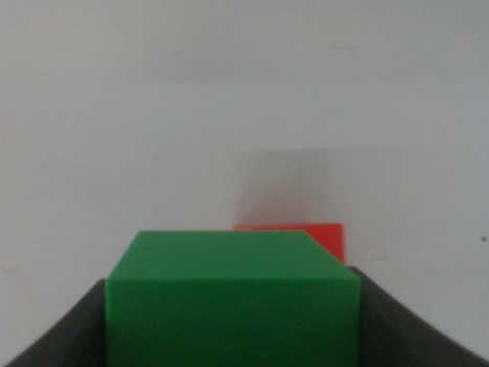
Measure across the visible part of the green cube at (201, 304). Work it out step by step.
Real span ≈ 5.3 cm
Edge pixels: (106, 304), (359, 304)
Span in pixels = 359 − 106 = 253 px
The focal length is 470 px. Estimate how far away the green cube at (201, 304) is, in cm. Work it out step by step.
Distance from the camera = focal length × real span / span in pixels = 470 × 5.3 / 253 = 9.8 cm
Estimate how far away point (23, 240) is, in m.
0.27
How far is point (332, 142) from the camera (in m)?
0.30
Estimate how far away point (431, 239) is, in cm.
30.3
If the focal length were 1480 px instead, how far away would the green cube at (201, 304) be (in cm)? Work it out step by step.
Distance from the camera = focal length × real span / span in pixels = 1480 × 5.3 / 253 = 31.0 cm
